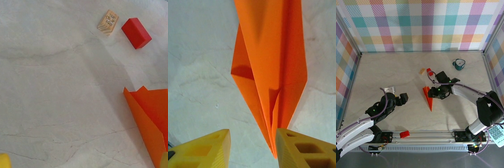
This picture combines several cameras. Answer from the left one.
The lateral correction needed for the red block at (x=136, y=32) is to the right.
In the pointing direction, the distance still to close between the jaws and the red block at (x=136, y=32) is 31.6 centimeters.
